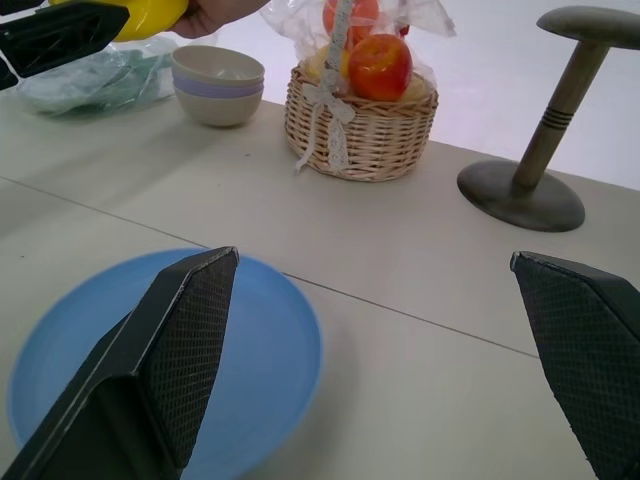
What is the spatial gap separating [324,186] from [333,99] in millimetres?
103

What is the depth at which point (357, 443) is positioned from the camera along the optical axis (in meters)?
0.237

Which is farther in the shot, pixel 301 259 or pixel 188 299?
pixel 301 259

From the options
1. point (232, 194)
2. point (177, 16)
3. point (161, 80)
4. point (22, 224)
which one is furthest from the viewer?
point (161, 80)

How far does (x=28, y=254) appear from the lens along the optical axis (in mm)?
338

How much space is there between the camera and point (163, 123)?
0.584m

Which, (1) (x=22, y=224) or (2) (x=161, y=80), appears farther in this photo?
(2) (x=161, y=80)

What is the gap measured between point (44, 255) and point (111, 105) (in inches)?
12.19

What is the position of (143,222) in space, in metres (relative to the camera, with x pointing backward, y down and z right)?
(-0.392, -0.018, -0.170)

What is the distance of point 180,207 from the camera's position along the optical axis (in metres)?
0.420

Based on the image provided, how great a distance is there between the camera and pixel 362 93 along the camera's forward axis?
0.448 meters

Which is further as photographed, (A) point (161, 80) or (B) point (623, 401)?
(A) point (161, 80)

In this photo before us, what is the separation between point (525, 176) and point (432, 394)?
36.3 centimetres

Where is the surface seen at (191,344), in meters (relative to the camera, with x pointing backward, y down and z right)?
(-0.072, 0.019, -0.023)

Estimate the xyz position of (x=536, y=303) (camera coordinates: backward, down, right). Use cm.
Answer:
(-9.3, 1.5, 5.2)

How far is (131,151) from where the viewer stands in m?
0.505

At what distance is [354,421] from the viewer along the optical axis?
9.76 inches

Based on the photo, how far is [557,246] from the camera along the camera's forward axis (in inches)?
17.57

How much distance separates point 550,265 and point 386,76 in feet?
1.287

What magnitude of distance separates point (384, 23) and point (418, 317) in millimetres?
333

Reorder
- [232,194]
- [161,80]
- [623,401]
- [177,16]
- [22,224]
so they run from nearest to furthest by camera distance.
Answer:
1. [623,401]
2. [177,16]
3. [22,224]
4. [232,194]
5. [161,80]

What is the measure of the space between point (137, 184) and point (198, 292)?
1.370ft

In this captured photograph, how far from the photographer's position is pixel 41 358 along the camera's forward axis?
242 mm
